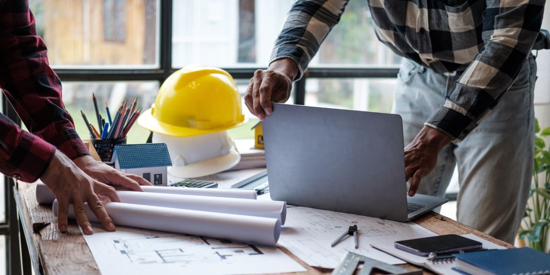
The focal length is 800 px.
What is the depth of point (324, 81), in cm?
330.6
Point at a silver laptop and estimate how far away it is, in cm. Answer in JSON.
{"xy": [340, 162], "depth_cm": 175.8}
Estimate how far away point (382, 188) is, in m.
1.734
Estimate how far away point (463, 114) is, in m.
1.870
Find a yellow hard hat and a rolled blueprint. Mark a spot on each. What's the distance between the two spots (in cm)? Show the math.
Yellow hard hat: at (195, 103), depth ≈ 221.8 cm
Rolled blueprint: at (190, 222), depth ≈ 161.5 cm
Offset across the image ≈ 27.1 cm
Depth offset = 221.8 - 161.5 = 60.3 cm
Total distance = √(offset across the image² + depth offset²) = √(27.1² + 60.3²) = 66.1 cm
